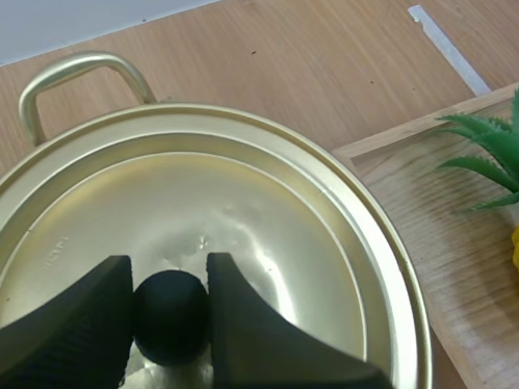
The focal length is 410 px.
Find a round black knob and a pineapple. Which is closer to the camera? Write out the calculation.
Round black knob: at (172, 302), depth ≈ 11.7 cm
Pineapple: at (512, 141), depth ≈ 18.4 cm
Comparison: 11.7 < 18.4
Closer: round black knob
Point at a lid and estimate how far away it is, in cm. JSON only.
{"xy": [172, 183], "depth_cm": 16.1}
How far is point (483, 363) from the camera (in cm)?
19.4
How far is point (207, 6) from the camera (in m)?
0.294
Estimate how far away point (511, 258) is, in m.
0.215
